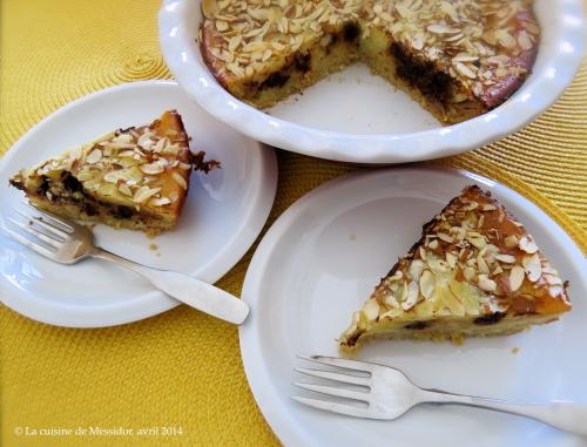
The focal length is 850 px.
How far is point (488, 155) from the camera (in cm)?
54.2
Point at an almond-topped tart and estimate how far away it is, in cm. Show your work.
Location: (464, 280)
Edges: (339, 339), (541, 252)
Apparent span = sqrt((541 - 339)**2 + (339 - 252)**2) = 220 px
True span ~ 11.9 cm
Depth = focal length * true span / apparent span = 850 * 11.9 / 220 = 46.0 cm
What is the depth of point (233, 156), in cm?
54.7
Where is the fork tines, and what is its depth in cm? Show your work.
Location: (337, 390)
Edges: (295, 370), (369, 394)
Apparent span = sqrt((369 - 295)**2 + (394 - 370)**2) = 78 px
True span ~ 4.1 cm
Depth = focal length * true span / apparent span = 850 * 4.1 / 78 = 44.7 cm
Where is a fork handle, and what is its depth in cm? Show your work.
Location: (187, 289)
Edges: (93, 251), (247, 315)
Apparent span = sqrt((247 - 93)**2 + (315 - 251)**2) = 167 px
True span ~ 9.3 cm
Depth = focal length * true span / apparent span = 850 * 9.3 / 167 = 47.3 cm
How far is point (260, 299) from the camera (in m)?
0.47
